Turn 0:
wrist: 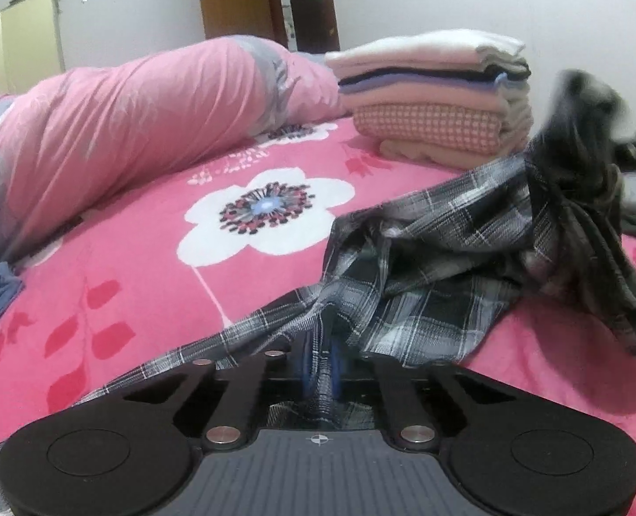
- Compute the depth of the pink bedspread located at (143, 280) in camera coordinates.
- ~12.2 in
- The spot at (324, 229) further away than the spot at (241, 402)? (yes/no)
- yes
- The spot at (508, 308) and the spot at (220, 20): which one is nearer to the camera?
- the spot at (508, 308)
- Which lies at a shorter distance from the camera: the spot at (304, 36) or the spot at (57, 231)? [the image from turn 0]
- the spot at (57, 231)
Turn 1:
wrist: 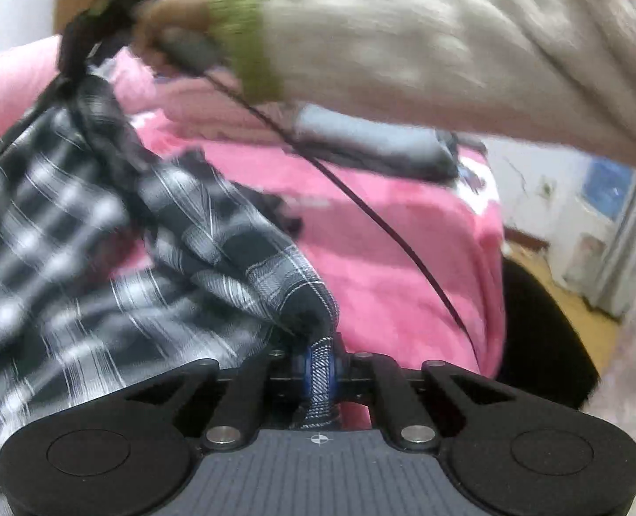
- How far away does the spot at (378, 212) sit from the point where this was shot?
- ~12.8 in
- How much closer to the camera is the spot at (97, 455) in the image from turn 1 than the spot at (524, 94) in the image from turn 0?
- 14.7 in
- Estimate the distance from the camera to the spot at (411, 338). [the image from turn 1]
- ~7.3 in
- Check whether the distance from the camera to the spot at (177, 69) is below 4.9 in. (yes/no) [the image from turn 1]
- no
